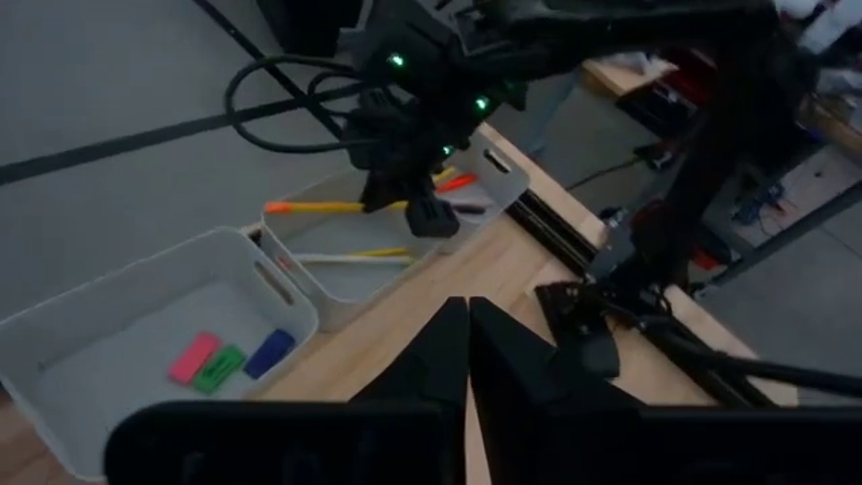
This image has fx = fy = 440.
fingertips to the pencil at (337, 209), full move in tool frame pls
left: 0.126 m; down: 0.080 m; forward: 0.403 m
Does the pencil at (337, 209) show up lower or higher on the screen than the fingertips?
higher
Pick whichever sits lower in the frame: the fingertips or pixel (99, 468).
pixel (99, 468)
